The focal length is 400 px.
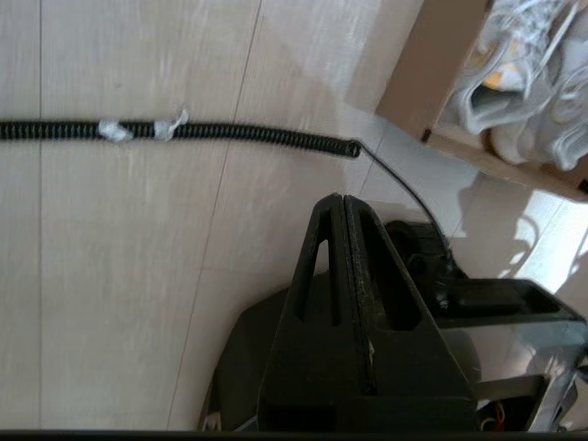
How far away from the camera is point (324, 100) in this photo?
52.7 cm

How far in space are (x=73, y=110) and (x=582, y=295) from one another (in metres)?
1.036

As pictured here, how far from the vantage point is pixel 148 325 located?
2.045ft

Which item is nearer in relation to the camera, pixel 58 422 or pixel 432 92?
pixel 432 92

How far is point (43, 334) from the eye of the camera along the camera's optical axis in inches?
23.24

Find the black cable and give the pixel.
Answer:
(38, 131)

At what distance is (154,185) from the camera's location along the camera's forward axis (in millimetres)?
524

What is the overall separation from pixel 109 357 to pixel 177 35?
0.488m

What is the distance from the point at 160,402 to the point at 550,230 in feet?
2.592

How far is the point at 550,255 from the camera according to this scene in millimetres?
780

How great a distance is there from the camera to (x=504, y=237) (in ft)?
2.369

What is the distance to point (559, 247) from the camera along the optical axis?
0.779 metres

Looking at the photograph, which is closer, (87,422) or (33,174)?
(33,174)

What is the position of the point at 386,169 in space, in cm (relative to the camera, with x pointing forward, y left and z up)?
(59.4, -13.8, 7.6)

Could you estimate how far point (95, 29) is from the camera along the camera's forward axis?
0.430 meters

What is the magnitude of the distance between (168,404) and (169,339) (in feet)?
0.514

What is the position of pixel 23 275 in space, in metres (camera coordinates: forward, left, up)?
(0.540, 0.361, -0.074)
